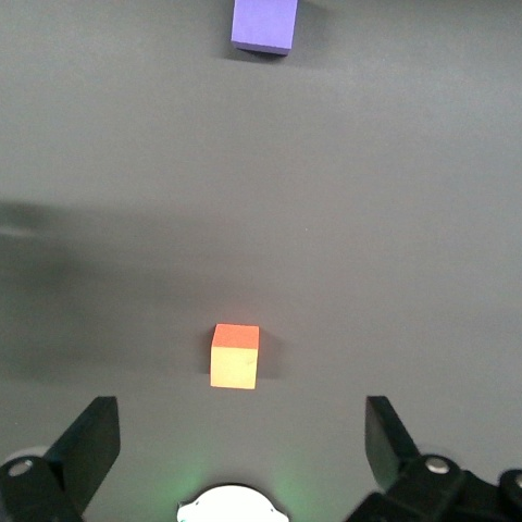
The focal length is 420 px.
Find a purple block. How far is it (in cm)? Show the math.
Pixel: (263, 24)
Edges: (231, 21), (294, 28)
Apparent size = sqrt((294 - 231)^2 + (28 - 21)^2) = 63 px
True size: about 6.3 cm
Depth = focal length * true size / apparent size = 420 * 6.3 / 63 = 42.0 cm
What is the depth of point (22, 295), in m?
0.582
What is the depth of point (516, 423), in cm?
64.6
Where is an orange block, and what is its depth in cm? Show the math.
Pixel: (235, 355)
Edges: (232, 388), (236, 324)
Apparent size = sqrt((236 - 232)^2 + (388 - 324)^2) = 64 px
True size: about 8.6 cm
Depth = focal length * true size / apparent size = 420 * 8.6 / 64 = 56.4 cm
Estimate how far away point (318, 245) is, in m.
0.553
